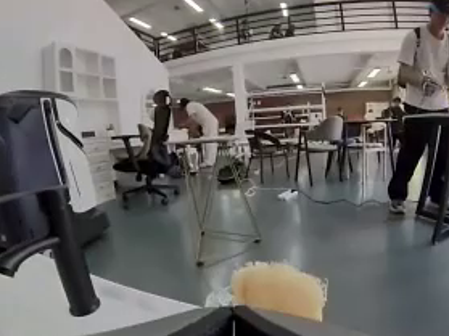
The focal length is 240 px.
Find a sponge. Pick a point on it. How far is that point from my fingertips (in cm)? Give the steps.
Where the fingertips would meet: pixel (218, 295), depth ≈ 10.7 cm
Sponge: pixel (277, 286), depth ≈ 16.9 cm
Ahead = object depth - fingertip depth = 16.9 - 10.7 = 6.2 cm
Right of the fingertips ≈ 3.9 cm
Down from the fingertips ≈ 2.5 cm
Total distance = √(ahead² + right² + down²) = √(6.2² + 3.9² + 2.5²) = 7.7 cm
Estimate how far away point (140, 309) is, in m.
0.299
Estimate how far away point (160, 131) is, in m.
2.335
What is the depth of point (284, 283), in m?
0.168
